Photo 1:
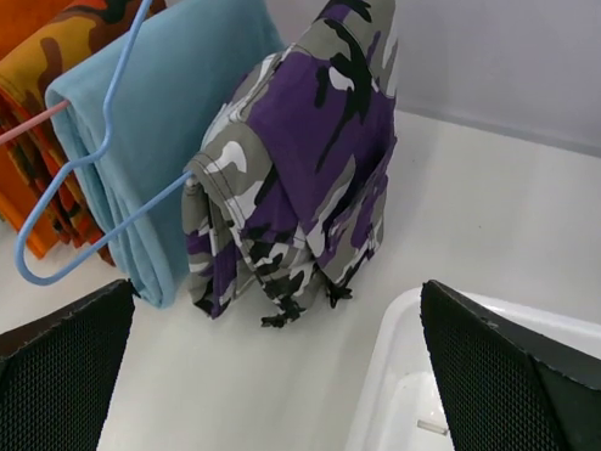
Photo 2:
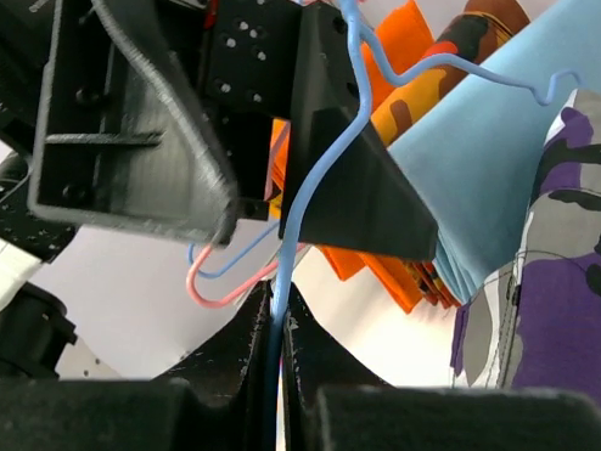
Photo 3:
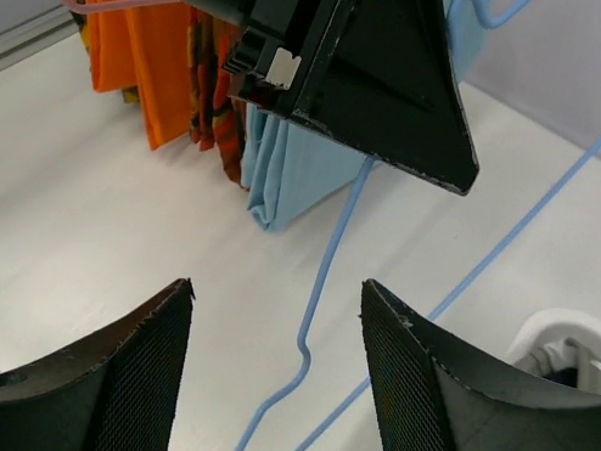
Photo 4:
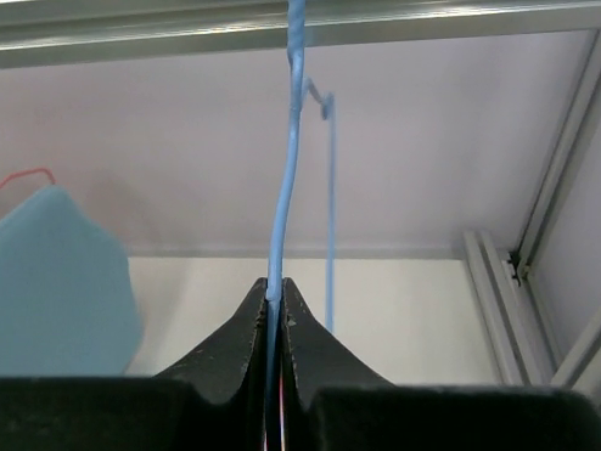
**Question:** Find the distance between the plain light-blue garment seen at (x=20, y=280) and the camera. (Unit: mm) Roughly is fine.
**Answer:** 412 mm

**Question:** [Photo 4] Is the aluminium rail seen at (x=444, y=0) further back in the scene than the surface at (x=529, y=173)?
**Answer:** nope

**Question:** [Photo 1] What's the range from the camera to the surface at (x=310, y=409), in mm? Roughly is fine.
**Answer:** 499 mm

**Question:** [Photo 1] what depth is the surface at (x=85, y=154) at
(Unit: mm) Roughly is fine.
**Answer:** 367 mm

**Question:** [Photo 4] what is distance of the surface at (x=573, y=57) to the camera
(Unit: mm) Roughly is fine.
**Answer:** 538 mm

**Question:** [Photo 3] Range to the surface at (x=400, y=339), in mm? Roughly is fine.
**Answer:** 101 mm

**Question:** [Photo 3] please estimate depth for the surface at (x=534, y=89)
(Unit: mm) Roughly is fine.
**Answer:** 691 mm

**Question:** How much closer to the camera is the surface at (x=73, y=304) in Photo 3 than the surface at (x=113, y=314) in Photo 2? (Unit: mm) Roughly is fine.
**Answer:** 357 mm

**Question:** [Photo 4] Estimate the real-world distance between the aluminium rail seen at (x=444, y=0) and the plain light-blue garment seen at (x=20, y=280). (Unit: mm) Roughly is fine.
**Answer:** 403 mm

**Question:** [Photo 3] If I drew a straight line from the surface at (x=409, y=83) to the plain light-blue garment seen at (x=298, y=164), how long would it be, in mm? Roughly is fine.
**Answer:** 239 mm

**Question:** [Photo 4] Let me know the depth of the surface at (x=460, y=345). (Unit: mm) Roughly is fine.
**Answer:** 630 mm

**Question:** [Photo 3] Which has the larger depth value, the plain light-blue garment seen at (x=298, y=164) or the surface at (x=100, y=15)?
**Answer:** the surface at (x=100, y=15)

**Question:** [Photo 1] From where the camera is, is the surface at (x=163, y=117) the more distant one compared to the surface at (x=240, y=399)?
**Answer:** nope

